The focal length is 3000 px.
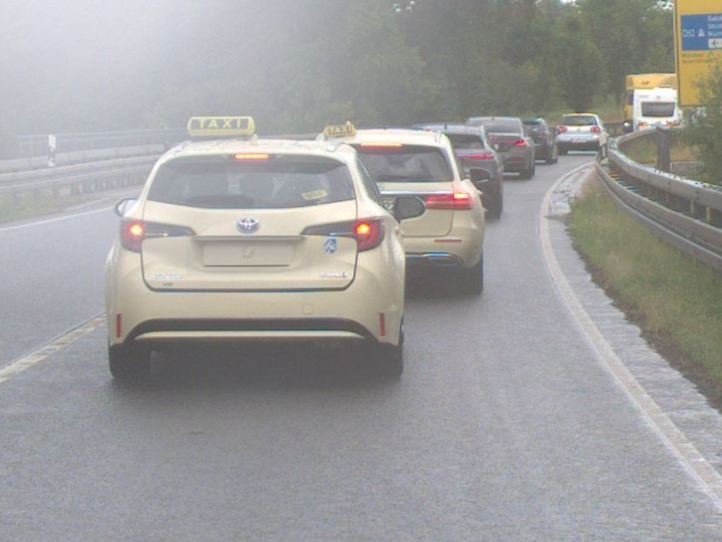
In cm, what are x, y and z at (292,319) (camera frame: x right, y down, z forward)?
(-39, 27, 1695)

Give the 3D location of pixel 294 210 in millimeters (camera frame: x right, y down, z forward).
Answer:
(-375, -343, 16956)

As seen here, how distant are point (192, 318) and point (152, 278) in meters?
0.33

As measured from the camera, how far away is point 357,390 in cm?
1737

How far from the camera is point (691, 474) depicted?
528 inches

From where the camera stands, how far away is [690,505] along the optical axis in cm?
1233

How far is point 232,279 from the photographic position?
17.0 metres

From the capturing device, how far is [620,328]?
22498 millimetres

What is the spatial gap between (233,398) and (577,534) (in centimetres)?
592

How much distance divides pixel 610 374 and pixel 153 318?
10.00 feet

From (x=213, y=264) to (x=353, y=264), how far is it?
0.80 m

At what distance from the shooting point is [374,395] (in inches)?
676

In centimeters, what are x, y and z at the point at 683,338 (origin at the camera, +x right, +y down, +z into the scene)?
(226, 46, 2107)

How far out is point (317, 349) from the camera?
1721cm

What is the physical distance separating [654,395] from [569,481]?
4181 mm

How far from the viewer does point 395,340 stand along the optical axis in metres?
17.1

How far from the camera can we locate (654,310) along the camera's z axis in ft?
79.0

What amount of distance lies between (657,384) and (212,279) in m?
2.81
